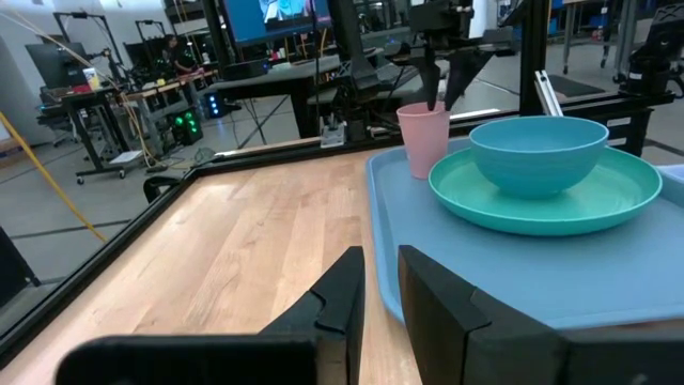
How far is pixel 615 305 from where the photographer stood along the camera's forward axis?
0.898ft

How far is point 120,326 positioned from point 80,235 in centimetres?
316.5

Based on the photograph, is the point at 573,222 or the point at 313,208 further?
the point at 313,208

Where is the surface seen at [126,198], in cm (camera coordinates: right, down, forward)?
(-208.5, 1.5, 328.1)

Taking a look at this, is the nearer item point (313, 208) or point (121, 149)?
point (313, 208)

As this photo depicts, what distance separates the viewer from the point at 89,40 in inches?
164.31

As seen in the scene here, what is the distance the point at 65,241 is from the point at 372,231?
331.9 centimetres

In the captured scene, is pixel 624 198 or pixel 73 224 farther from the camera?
pixel 73 224

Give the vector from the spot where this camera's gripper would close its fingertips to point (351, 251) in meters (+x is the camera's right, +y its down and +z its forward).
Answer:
(-0.008, -0.003, -0.008)

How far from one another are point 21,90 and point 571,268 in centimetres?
648.7

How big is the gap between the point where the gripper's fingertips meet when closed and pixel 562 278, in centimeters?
27.9

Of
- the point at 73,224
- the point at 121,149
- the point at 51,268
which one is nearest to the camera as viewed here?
the point at 51,268

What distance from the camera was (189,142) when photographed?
435.6 cm

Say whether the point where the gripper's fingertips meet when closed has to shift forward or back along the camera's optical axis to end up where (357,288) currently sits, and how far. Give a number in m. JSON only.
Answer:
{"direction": "back", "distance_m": 0.032}

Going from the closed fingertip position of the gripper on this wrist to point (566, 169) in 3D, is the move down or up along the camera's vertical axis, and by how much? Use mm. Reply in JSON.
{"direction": "up", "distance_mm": 48}

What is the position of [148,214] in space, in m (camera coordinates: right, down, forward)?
(-0.338, 0.030, 0.590)

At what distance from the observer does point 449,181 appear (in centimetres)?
49.5

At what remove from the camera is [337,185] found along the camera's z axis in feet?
1.967

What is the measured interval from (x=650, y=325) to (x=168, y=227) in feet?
1.967

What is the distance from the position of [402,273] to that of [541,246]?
321 millimetres

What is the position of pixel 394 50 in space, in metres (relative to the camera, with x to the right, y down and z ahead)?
(0.073, -0.214, 0.506)

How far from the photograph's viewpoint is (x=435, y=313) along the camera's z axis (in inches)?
2.84

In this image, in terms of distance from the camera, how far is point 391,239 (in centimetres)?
41.4

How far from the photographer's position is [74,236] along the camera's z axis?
9.307 ft

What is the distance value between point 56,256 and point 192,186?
2656 mm

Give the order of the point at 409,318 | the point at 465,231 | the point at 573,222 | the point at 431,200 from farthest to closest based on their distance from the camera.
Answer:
the point at 431,200 → the point at 465,231 → the point at 573,222 → the point at 409,318

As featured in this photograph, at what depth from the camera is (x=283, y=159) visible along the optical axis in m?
0.754
